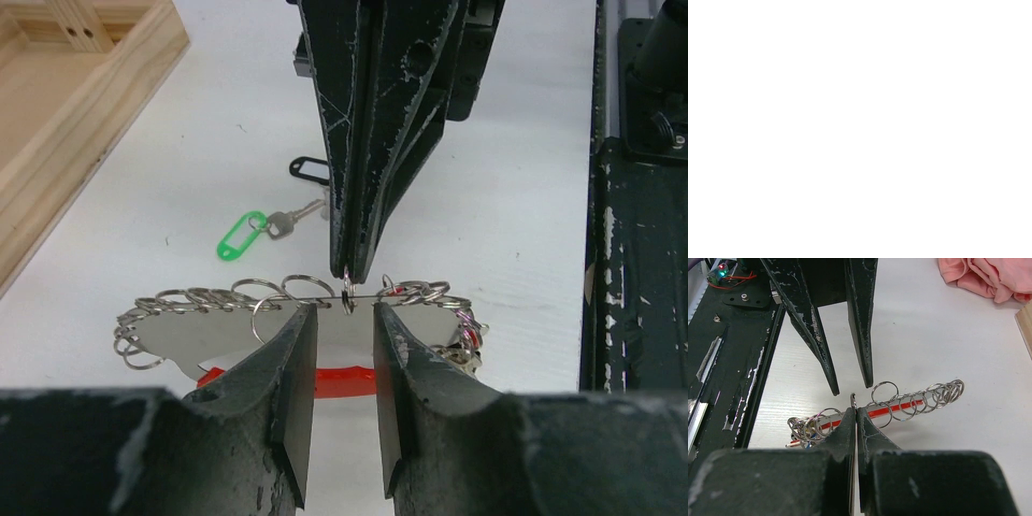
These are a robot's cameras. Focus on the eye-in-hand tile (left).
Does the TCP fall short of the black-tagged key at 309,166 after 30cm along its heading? no
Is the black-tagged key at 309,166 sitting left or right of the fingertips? The black-tagged key at 309,166? left.
